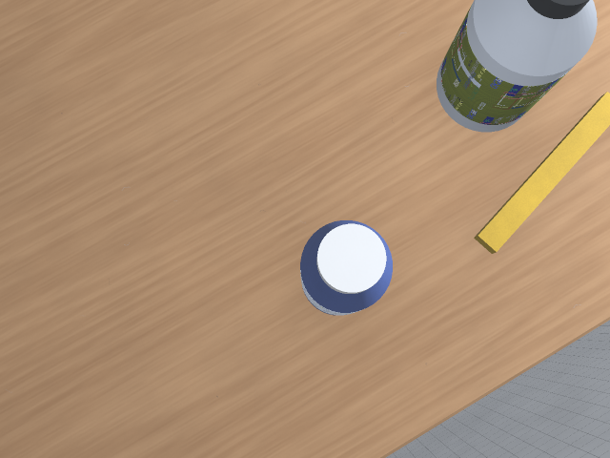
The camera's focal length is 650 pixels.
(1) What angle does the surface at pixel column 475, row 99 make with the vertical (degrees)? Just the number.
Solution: 0
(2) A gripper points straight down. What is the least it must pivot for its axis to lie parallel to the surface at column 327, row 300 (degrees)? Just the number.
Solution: 21
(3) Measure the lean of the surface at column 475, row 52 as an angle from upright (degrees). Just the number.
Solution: 1
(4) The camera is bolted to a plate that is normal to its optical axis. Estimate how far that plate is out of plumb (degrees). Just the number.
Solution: 81
